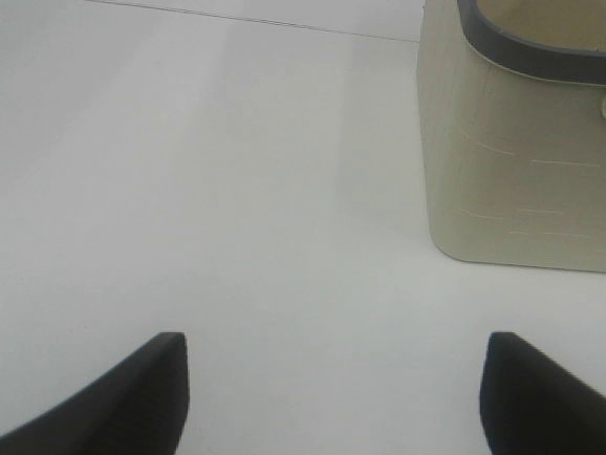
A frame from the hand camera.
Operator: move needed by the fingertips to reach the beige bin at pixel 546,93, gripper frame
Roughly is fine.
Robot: 13 cm to the right, 4 cm up and 21 cm forward
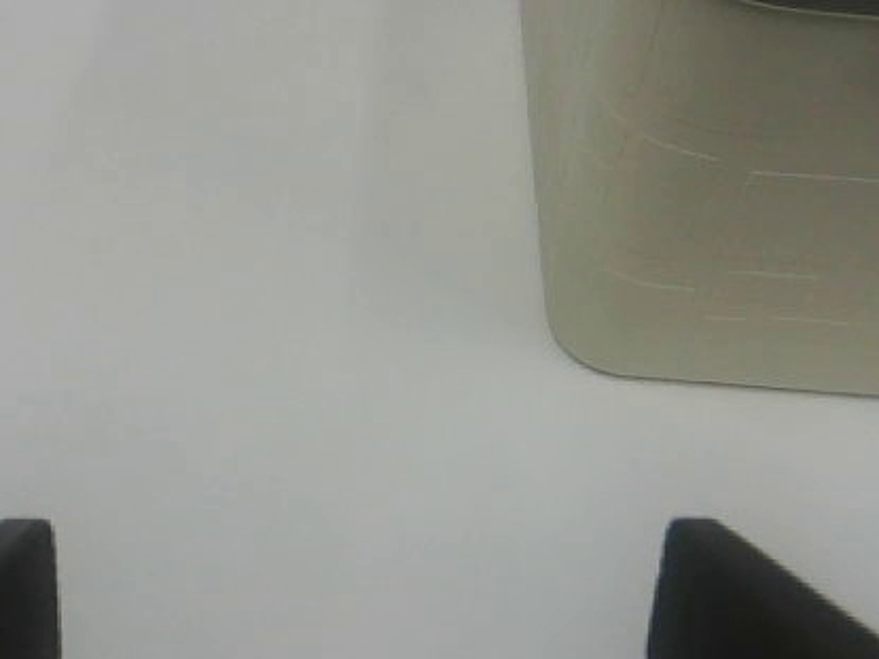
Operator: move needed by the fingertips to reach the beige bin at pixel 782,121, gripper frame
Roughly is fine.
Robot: 14 cm to the right, 1 cm up and 23 cm forward
